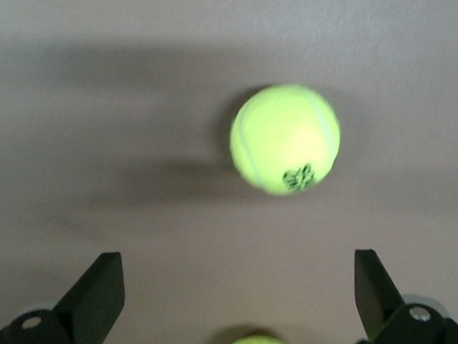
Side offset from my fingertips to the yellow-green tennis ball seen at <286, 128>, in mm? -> Close to 24 mm right.
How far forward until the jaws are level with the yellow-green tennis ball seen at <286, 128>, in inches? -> Around 2.6 in forward.
